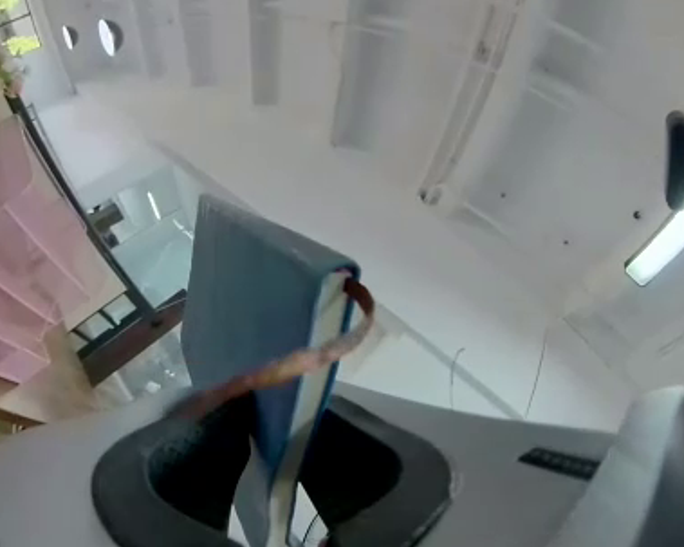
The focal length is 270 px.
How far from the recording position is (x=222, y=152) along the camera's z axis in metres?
2.578

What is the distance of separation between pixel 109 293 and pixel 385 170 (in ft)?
8.707

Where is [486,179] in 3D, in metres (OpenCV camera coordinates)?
(1.230, -0.741, 2.187)

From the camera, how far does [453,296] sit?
208.9cm

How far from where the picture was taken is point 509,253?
2366 mm

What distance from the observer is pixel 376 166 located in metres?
2.796

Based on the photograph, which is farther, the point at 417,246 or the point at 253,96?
the point at 253,96

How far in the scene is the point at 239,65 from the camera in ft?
9.470

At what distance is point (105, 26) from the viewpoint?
1715 mm

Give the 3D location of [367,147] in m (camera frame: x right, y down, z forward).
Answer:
(0.319, -1.356, 2.837)

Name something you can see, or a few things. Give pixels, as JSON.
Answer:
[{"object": "brown elastic band", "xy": [309, 356]}]

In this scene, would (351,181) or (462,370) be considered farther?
(351,181)

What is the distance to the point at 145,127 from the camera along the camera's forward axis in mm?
2692

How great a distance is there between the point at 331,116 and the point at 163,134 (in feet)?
6.933

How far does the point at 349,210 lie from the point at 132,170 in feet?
9.016

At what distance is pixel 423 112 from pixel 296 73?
1584mm

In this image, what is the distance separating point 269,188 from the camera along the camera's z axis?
2382 mm

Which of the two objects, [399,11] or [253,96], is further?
[253,96]
